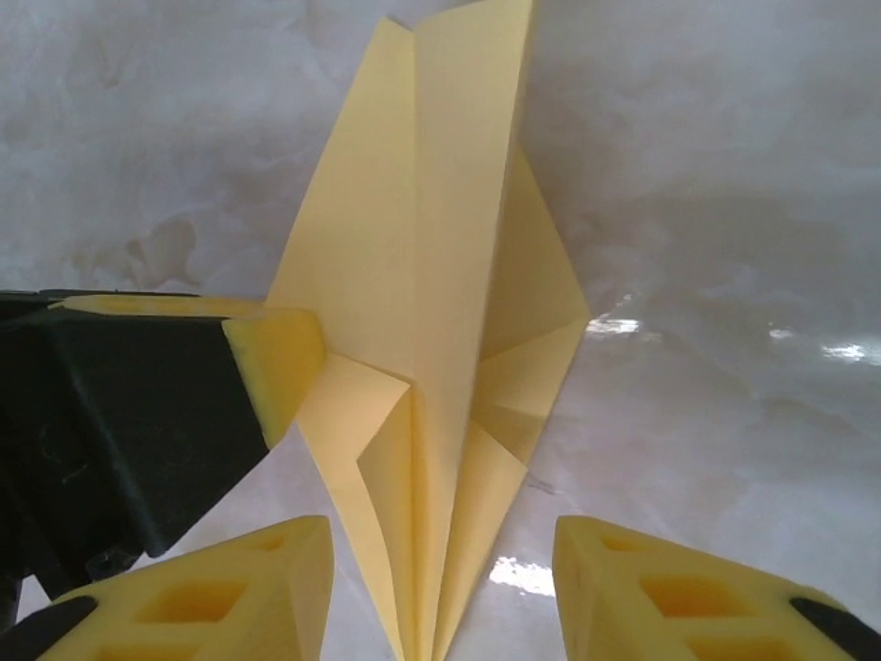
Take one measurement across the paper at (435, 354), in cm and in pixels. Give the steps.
Actual span ≈ 17.1 cm
Endpoints: (378, 27), (475, 581)
Apparent span = √((475 - 378)² + (581 - 27)²) = 562 px
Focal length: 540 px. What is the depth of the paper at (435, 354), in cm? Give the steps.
Distance = focal length × actual span / apparent span = 540 × 17.1 / 562 = 16.4 cm
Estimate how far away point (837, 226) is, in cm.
12.3
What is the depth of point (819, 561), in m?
0.126
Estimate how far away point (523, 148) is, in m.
0.152
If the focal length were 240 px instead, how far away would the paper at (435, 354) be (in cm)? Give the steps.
Distance = focal length × actual span / apparent span = 240 × 17.1 / 562 = 7.3 cm
